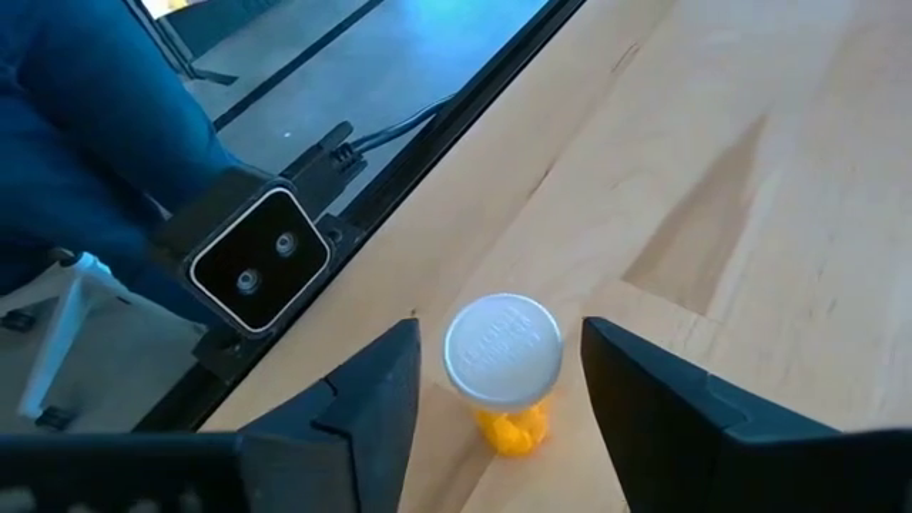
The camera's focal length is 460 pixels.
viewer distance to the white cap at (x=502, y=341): 10cm
